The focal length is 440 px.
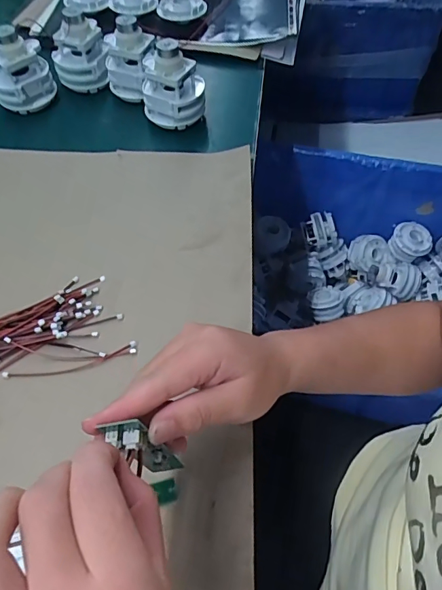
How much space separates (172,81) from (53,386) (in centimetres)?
32.5

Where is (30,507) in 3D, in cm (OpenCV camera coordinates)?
(-7.0, 7.8, 16.5)

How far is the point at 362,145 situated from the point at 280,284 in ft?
2.072

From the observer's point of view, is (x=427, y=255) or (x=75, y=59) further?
(x=427, y=255)

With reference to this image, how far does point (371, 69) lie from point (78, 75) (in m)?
0.813

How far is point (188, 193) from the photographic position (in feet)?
1.476

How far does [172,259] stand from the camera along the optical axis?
42.3 centimetres

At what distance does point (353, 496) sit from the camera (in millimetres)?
457

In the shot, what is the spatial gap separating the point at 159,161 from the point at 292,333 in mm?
260

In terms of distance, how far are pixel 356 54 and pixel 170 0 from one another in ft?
2.001

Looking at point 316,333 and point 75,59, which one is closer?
point 316,333

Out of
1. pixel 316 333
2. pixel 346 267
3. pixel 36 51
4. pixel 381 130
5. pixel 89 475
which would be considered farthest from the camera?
pixel 381 130

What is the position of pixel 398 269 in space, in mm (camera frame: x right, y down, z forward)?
(322, -46, 802)

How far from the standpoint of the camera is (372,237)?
828 millimetres

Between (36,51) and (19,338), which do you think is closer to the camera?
(19,338)

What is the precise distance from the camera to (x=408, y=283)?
789 millimetres

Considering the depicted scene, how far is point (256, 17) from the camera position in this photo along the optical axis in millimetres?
606

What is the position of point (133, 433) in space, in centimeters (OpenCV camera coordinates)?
(-4.3, 6.8, 21.9)

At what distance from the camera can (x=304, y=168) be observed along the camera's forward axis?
767 millimetres

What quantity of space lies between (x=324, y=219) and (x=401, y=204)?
13.6cm

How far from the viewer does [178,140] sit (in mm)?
514

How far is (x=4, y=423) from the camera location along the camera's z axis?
34.3cm

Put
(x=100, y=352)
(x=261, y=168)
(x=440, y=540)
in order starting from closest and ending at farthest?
(x=440, y=540)
(x=100, y=352)
(x=261, y=168)
